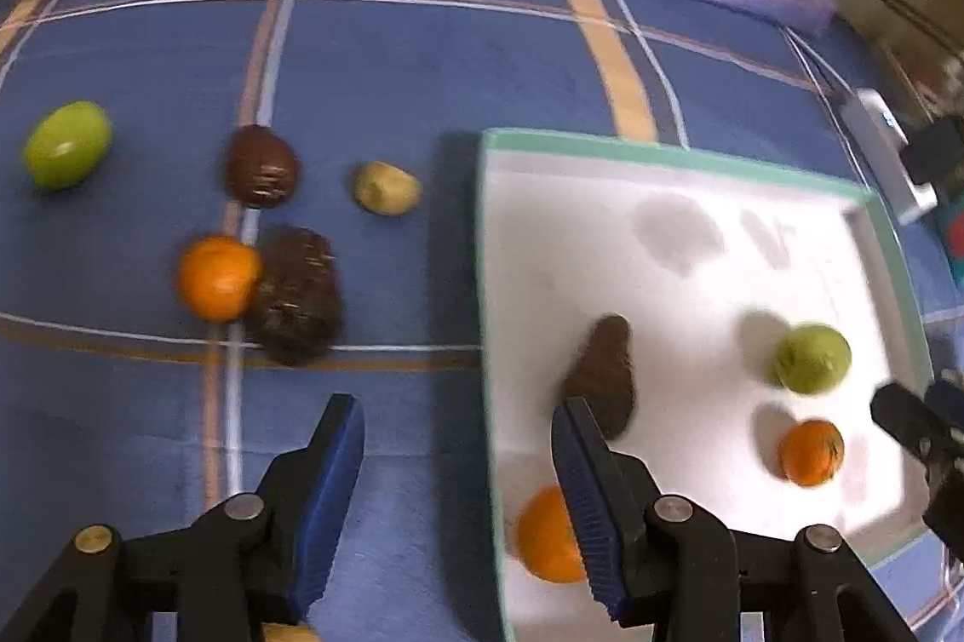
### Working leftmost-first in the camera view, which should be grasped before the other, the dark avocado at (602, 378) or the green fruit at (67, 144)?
The green fruit

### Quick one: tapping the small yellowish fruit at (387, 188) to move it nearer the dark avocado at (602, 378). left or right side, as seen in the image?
Left

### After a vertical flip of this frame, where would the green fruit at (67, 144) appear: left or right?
Left

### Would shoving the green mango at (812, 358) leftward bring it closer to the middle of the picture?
Yes

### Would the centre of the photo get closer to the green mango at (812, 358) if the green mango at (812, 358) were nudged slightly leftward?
Yes

